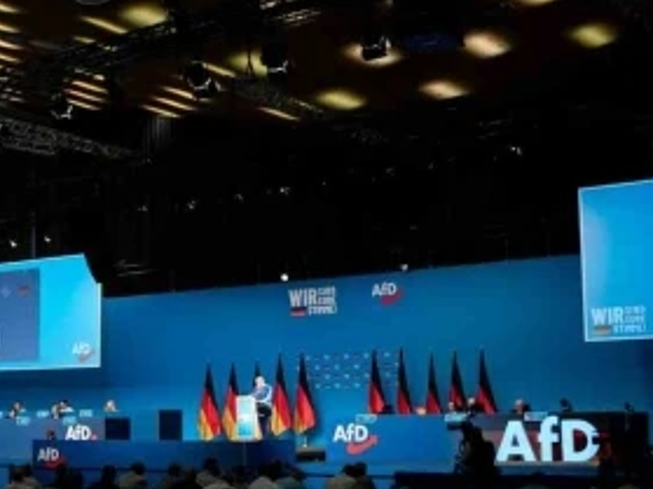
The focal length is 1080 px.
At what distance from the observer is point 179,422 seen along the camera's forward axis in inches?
756

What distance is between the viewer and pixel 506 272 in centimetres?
1865

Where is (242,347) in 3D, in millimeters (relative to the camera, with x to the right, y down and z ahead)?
(-1593, 1948, 20537)

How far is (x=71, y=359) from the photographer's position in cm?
1992

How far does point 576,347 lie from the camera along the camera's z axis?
1811 centimetres

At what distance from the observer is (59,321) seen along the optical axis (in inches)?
797

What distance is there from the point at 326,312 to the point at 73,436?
5163 millimetres

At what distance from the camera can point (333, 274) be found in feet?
65.3

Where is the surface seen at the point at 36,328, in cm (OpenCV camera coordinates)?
(-564, 163, 2057)

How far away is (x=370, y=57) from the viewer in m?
11.7

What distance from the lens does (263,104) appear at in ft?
54.5

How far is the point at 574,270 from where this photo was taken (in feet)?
59.4

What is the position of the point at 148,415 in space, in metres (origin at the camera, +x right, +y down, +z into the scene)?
(-3.50, 3.39, 21.15)
